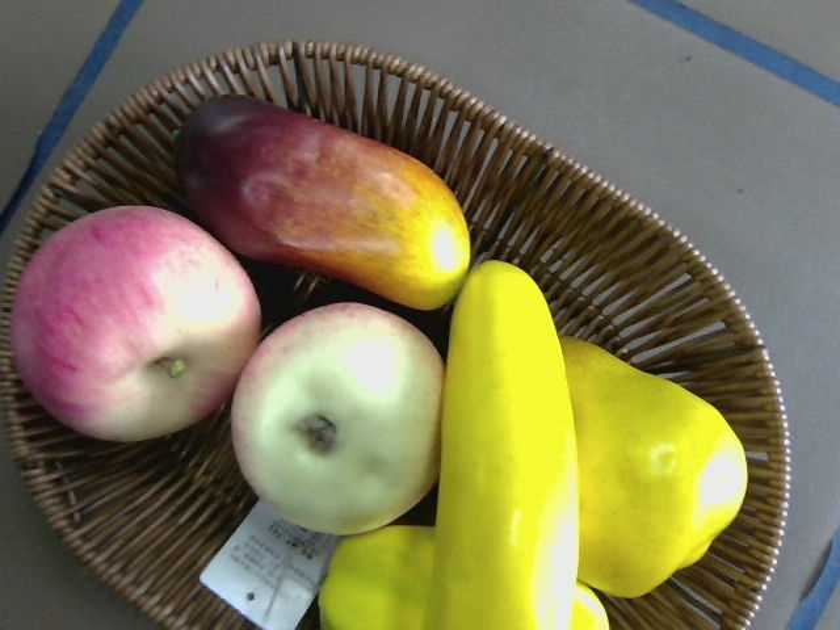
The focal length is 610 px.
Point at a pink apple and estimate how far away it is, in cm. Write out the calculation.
Location: (135, 314)
Endpoints: (77, 429), (185, 219)
Span in the image = sqrt((185 - 77)^2 + (429 - 219)^2) = 236 px
Physical span ≈ 8.1 cm
Distance from the camera = focal length * physical span / span in the image = 610 * 8.1 / 236 = 20.9 cm
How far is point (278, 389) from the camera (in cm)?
19.6
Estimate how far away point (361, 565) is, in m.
0.206
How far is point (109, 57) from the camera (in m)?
0.289
